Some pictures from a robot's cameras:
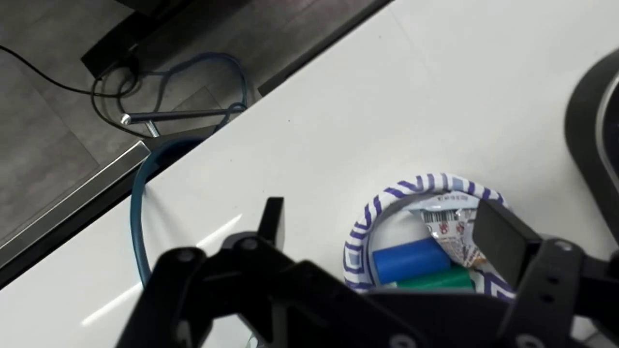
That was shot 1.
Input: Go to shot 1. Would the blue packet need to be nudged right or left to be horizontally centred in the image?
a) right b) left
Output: b) left
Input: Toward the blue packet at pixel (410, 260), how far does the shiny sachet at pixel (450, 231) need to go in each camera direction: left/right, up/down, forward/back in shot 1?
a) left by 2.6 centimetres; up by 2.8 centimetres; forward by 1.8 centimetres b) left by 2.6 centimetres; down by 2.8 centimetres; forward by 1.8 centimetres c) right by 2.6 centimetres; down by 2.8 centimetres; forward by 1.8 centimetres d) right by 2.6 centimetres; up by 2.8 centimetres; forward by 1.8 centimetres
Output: b) left by 2.6 centimetres; down by 2.8 centimetres; forward by 1.8 centimetres
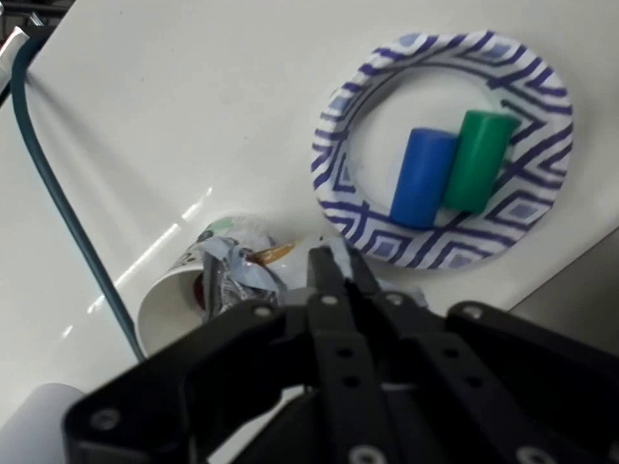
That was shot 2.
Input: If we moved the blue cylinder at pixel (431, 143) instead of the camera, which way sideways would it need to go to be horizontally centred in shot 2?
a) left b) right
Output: a) left
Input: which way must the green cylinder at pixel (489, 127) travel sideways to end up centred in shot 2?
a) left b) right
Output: a) left
